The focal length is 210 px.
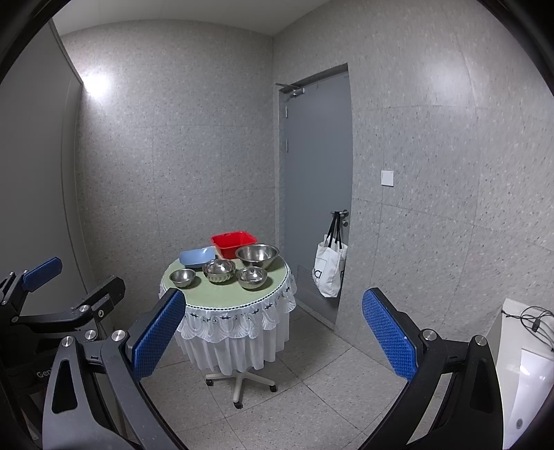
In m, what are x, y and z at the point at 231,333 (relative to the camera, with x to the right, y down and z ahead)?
(-0.162, 0.402, 0.747)

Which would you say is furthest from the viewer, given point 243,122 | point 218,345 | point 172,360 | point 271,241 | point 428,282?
point 271,241

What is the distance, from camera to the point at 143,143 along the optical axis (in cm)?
137.2

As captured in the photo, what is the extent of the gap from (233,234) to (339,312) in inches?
41.86

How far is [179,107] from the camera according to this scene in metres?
1.440

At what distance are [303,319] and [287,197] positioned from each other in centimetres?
118.6

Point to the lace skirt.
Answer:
(239, 325)

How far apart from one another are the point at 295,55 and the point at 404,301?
7.055 feet

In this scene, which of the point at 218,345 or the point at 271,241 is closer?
the point at 218,345

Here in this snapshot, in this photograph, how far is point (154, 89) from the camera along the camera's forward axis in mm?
1275

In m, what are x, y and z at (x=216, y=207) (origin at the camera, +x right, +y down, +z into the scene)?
(-0.496, -0.195, 1.835)

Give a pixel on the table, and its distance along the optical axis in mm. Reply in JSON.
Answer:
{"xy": [239, 298], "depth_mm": 780}

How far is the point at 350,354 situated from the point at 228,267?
1270 millimetres

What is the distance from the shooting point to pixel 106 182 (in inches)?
50.41

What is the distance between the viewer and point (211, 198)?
1.789 metres

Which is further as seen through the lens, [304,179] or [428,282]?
[304,179]

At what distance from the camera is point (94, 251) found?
1314mm

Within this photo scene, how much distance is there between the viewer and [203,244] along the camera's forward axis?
1846 mm

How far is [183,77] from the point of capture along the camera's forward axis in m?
1.362
